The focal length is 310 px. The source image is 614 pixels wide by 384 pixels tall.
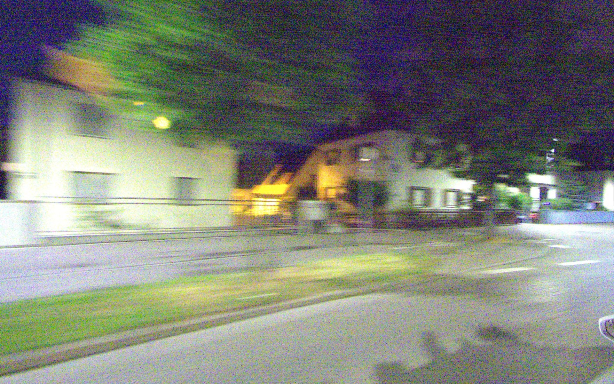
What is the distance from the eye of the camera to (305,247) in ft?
28.1

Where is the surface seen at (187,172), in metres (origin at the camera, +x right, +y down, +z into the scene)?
(-6.21, -1.05, 16.07)

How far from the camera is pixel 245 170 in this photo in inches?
2251

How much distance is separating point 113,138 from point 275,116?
1234 cm

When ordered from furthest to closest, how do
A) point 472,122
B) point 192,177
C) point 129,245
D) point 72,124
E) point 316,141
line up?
point 316,141 → point 192,177 → point 72,124 → point 472,122 → point 129,245

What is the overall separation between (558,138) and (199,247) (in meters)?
13.2

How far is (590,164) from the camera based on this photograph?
145ft

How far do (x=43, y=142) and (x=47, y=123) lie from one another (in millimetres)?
777

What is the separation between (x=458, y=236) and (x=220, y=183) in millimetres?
11859

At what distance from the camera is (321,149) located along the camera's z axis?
27.4m

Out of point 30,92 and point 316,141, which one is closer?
point 30,92

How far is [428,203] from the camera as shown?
2292 centimetres

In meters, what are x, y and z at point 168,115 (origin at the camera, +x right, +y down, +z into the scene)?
(-2.41, -1.30, 5.38)

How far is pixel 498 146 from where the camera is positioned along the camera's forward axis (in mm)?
11248

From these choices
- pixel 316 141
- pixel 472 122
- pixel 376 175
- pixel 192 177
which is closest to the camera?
pixel 472 122

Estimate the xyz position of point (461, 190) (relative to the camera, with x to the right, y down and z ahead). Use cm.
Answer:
(1205, -27, 2499)

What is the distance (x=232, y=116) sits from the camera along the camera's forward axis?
562cm

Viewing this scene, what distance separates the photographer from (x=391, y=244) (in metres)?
9.95

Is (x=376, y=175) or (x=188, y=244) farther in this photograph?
(x=376, y=175)

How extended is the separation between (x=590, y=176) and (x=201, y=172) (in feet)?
173

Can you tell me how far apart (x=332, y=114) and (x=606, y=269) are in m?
7.26

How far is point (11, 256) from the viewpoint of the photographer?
21.3ft

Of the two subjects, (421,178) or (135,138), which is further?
(421,178)
